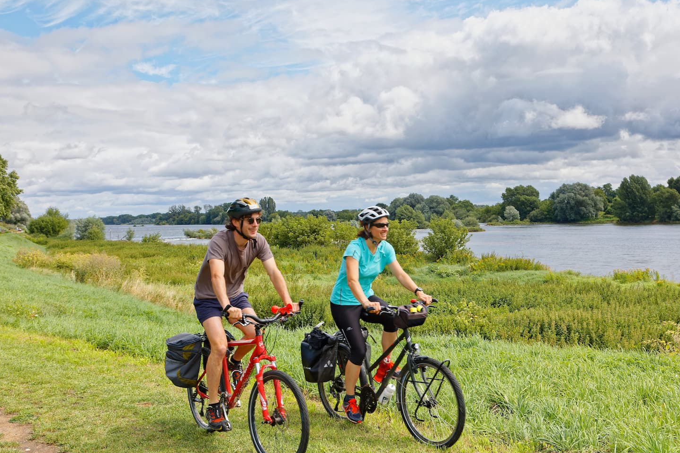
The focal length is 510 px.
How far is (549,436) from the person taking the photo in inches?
181

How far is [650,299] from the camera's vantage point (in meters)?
17.8

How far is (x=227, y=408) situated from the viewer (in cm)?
465

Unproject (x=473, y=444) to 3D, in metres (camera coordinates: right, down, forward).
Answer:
(1.19, 1.94, 4.56)

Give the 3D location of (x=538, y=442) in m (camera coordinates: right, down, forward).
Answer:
(1.77, 1.92, 4.57)

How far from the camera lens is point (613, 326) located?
12686mm

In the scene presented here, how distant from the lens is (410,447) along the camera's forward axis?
14.8ft

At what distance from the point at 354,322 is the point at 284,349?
398 centimetres

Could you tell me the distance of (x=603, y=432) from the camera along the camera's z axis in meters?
4.59

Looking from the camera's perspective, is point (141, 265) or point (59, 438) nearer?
point (59, 438)

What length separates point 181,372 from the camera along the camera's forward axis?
15.5 feet

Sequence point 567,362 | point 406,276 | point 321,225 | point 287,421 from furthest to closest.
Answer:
point 321,225
point 567,362
point 406,276
point 287,421

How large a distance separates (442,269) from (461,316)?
21.2 meters

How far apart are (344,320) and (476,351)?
460 cm

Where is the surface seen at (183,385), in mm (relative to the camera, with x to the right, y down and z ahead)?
(-1464, 1490, 4806)

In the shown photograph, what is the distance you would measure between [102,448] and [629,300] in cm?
1831

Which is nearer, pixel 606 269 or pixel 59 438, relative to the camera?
pixel 59 438

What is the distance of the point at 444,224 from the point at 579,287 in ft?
64.8

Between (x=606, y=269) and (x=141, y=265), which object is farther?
(x=606, y=269)

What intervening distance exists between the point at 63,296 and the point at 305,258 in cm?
2430

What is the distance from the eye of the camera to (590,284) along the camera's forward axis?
2253 centimetres

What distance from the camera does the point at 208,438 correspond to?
15.6 feet

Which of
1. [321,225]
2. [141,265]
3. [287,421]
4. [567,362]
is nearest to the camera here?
[287,421]
